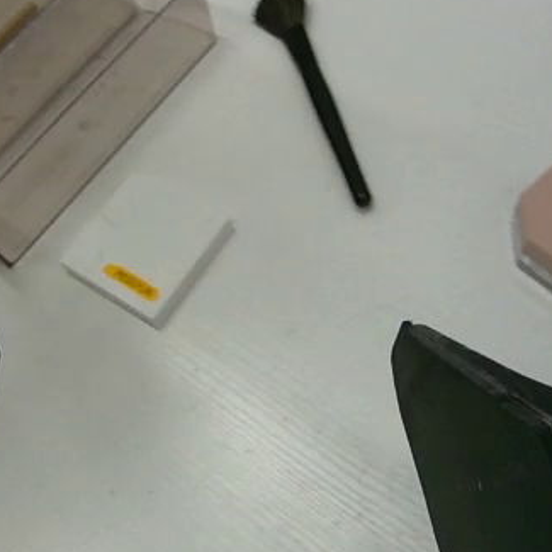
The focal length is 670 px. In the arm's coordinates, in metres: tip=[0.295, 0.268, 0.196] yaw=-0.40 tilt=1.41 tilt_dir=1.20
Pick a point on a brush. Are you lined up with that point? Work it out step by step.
Brush: at (281, 12)
Where the gripper would land, going straight down: (281, 503)
Offset right in the image ≈ 0.023 m
Offset up in the image ≈ 0.316 m
Image right, in the arm's axes = (cos(yaw), sin(yaw)) = (cos(-0.40), sin(-0.40)) = (0.921, -0.389)
Image up, in the arm's axes = (-sin(yaw), cos(yaw)) = (0.389, 0.921)
Move = offset right × image right + offset up × image up = 0.023 × (0.921, -0.389) + 0.316 × (0.389, 0.921) = (0.144, 0.282) m
Target = tip + move = (0.295, 0.268) + (0.144, 0.282) = (0.439, 0.550) m
Distance to move = √(0.144² + 0.282²) = 0.317 m
Lined up (within 0.02 m)? 0.317 ≥ 0.02, so no
